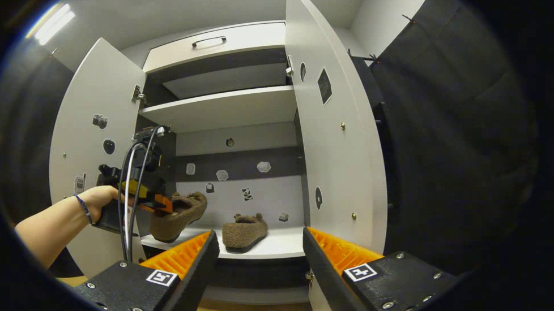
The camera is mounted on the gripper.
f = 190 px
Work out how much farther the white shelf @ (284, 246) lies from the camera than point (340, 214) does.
About 21.3 centimetres
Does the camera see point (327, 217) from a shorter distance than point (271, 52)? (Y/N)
Y
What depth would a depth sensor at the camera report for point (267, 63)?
About 53.5 centimetres
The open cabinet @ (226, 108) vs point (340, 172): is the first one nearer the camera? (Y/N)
N
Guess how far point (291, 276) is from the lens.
About 48.7 centimetres
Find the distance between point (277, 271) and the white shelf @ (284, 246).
About 24.9 centimetres
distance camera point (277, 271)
About 53.0 centimetres
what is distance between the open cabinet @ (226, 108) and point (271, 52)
About 24.6 centimetres
